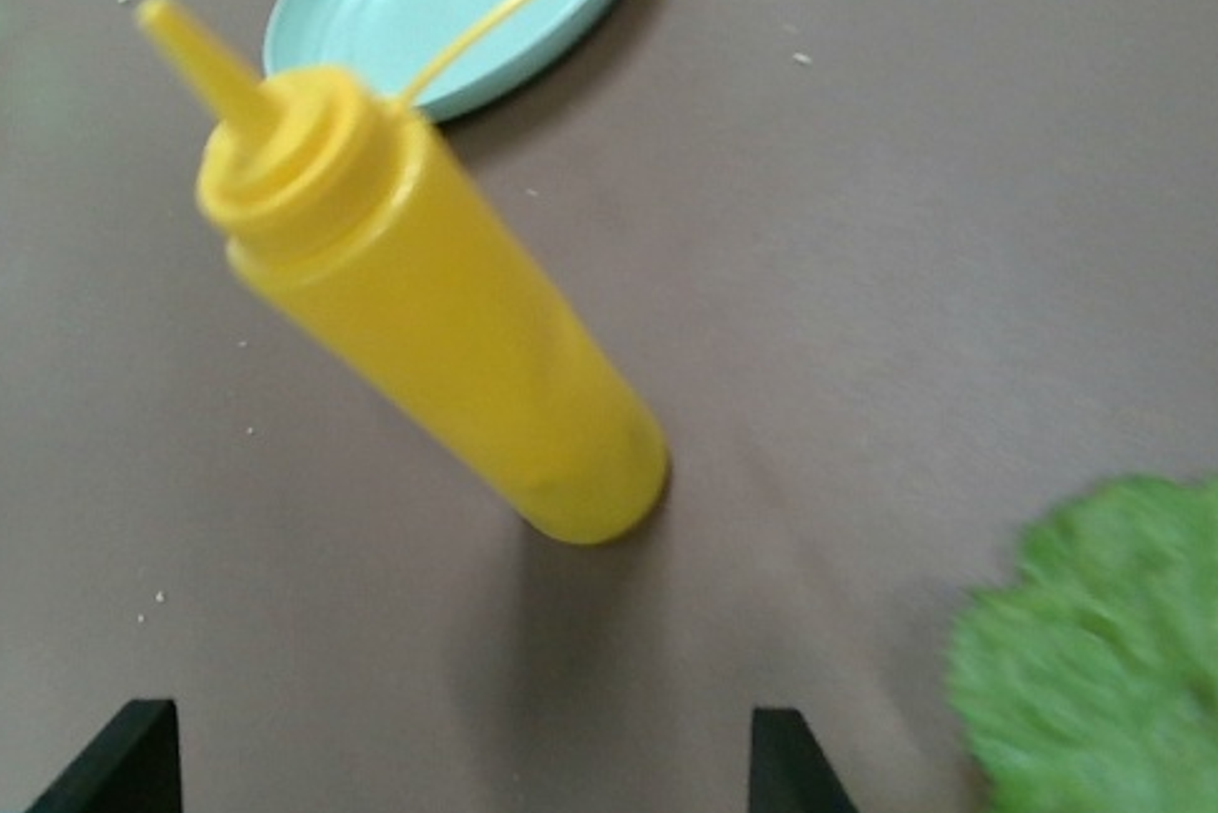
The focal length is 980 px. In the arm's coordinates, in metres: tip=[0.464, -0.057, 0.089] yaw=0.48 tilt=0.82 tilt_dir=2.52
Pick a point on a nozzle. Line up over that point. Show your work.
Nozzle: at (225, 84)
Where the gripper would land: (660, 811)
Error right in the picture ≈ -0.009 m
Error up in the picture ≈ 0.091 m
Picture right, in the arm's axes = (cos(yaw), sin(yaw)) = (cos(0.48), sin(0.48)) = (0.887, 0.462)
Picture up, in the arm's axes = (-sin(yaw), cos(yaw)) = (-0.462, 0.887)
Move = error right × picture right + error up × picture up = -0.009 × (0.887, 0.462) + 0.091 × (-0.462, 0.887) = (-0.050, 0.077) m
Goal = tip + move = (0.464, -0.057) + (-0.050, 0.077) = (0.414, 0.020) m
Distance to move = √((-0.050)² + 0.077²) = 0.092 m
Lined up before moving (within 0.02 m)? 0.092 ≥ 0.02, so no
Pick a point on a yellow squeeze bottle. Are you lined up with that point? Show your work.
Yellow squeeze bottle: at (343, 202)
Where the gripper would land: (660, 811)
Error right in the picture ≈ 0.000 m
Error up in the picture ≈ 0.079 m
Picture right, in the arm's axes = (cos(yaw), sin(yaw)) = (cos(0.48), sin(0.48)) = (0.887, 0.462)
Picture up, in the arm's axes = (-sin(yaw), cos(yaw)) = (-0.462, 0.887)
Move = error right × picture right + error up × picture up = 0.000 × (0.887, 0.462) + 0.079 × (-0.462, 0.887) = (-0.036, 0.070) m
Goal = tip + move = (0.464, -0.057) + (-0.036, 0.070) = (0.428, 0.013) m
Distance to move = √((-0.036)² + 0.070²) = 0.079 m
Lined up (within 0.02 m)? 0.079 ≥ 0.02, so no
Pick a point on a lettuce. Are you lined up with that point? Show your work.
Lettuce: at (1143, 693)
Where the gripper would land: (660, 811)
Error right in the picture ≈ 0.108 m
Error up in the picture ≈ 0.010 m
Picture right, in the arm's axes = (cos(yaw), sin(yaw)) = (cos(0.48), sin(0.48)) = (0.887, 0.462)
Picture up, in the arm's axes = (-sin(yaw), cos(yaw)) = (-0.462, 0.887)
Move = error right × picture right + error up × picture up = 0.108 × (0.887, 0.462) + 0.010 × (-0.462, 0.887) = (0.091, 0.059) m
Goal = tip + move = (0.464, -0.057) + (0.091, 0.059) = (0.555, 0.002) m
Distance to move = √(0.091² + 0.059²) = 0.108 m
Lined up (within 0.02 m)? 0.108 ≥ 0.02, so no
